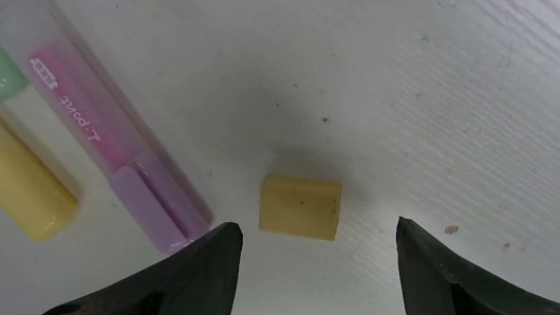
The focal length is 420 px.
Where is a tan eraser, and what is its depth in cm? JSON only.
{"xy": [299, 207], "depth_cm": 17.0}
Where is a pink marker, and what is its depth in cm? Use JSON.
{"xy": [29, 31], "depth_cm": 16.3}
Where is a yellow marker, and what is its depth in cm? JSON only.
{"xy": [26, 189], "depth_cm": 17.7}
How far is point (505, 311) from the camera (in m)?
0.069
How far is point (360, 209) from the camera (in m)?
0.179
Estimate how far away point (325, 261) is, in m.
0.189
